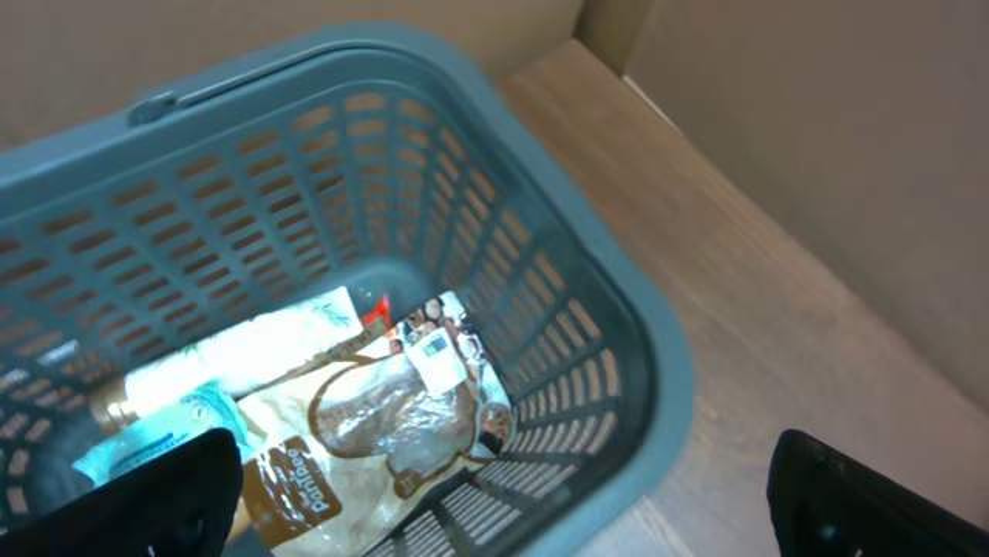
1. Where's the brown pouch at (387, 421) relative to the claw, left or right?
left
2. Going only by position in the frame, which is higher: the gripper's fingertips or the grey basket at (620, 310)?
the grey basket at (620, 310)
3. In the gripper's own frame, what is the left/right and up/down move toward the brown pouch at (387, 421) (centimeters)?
left 9.0 centimeters, then down 21.5 centimeters
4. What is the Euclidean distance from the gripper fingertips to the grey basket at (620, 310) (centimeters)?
about 16.4 centimeters
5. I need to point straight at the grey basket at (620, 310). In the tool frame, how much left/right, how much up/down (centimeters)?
right 6.1 centimeters, then down 4.9 centimeters
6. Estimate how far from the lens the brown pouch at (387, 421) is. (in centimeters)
about 41.4 centimeters
